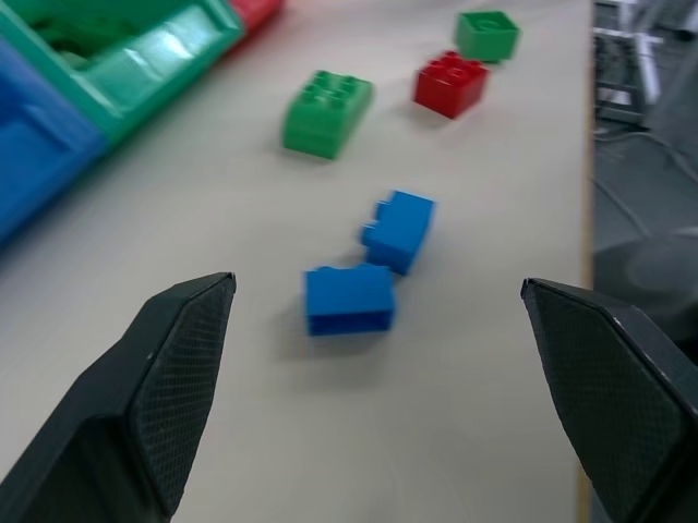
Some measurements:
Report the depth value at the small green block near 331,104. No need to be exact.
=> 9 inches
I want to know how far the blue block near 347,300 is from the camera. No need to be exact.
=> 6 inches
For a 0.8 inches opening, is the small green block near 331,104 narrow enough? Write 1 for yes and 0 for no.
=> 0
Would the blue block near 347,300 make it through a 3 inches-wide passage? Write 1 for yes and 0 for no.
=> 1
